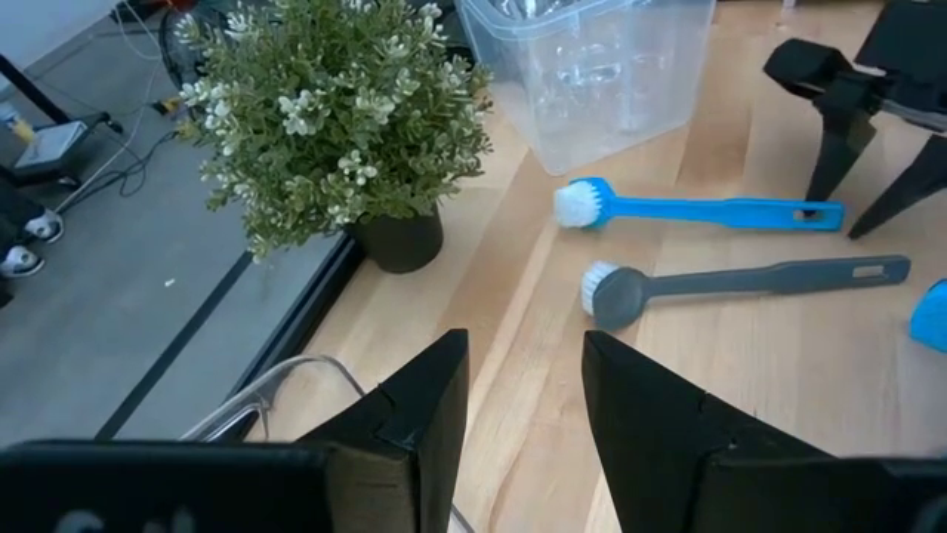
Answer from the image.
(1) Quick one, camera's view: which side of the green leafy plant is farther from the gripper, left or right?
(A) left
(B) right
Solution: A
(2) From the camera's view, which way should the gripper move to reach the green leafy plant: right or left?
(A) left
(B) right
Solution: A
